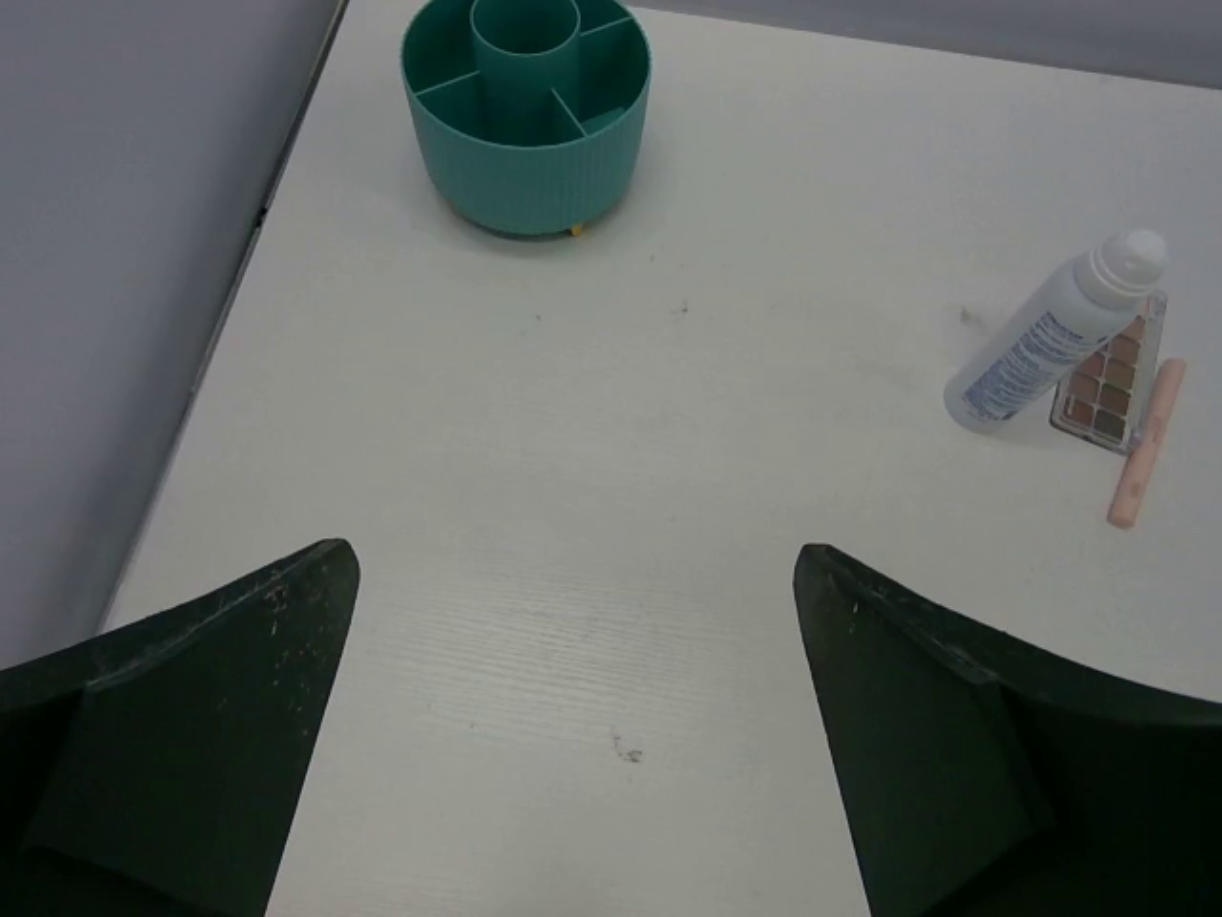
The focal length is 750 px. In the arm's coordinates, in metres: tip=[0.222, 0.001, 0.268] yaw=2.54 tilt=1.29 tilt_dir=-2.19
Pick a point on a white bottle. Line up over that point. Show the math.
White bottle: at (1093, 297)
Going straight down, the gripper lands at: (570, 699)
Gap right in the picture: about 0.238 m
Gap up in the picture: about 0.166 m
Picture right, in the arm's axes = (cos(yaw), sin(yaw)) = (cos(2.54), sin(2.54)) = (-0.824, 0.566)
Picture up, in the arm's axes = (-sin(yaw), cos(yaw)) = (-0.566, -0.824)
Move = gap right * picture right + gap up * picture up = 0.238 * (-0.824, 0.566) + 0.166 * (-0.566, -0.824) = (-0.290, -0.002) m
Target = tip + move = (0.222, 0.001) + (-0.290, -0.002) = (-0.068, -0.001) m
Length of the move = sqrt((-0.290)^2 + (-0.002)^2) = 0.290 m
Already lined up (within 0.02 m)? 0.290 >= 0.02, so no
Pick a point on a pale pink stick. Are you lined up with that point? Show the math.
Pale pink stick: at (1121, 514)
Going straight down, the gripper lands at: (570, 699)
Gap right in the picture: about 0.324 m
Gap up in the picture: about 0.105 m
Picture right, in the arm's axes = (cos(yaw), sin(yaw)) = (cos(2.54), sin(2.54)) = (-0.824, 0.566)
Picture up, in the arm's axes = (-sin(yaw), cos(yaw)) = (-0.566, -0.824)
Move = gap right * picture right + gap up * picture up = 0.324 * (-0.824, 0.566) + 0.105 * (-0.566, -0.824) = (-0.326, 0.097) m
Target = tip + move = (0.222, 0.001) + (-0.326, 0.097) = (-0.104, 0.098) m
Length of the move = sqrt((-0.326)^2 + 0.097^2) = 0.340 m
Lined up (within 0.02 m)? 0.340 >= 0.02, so no
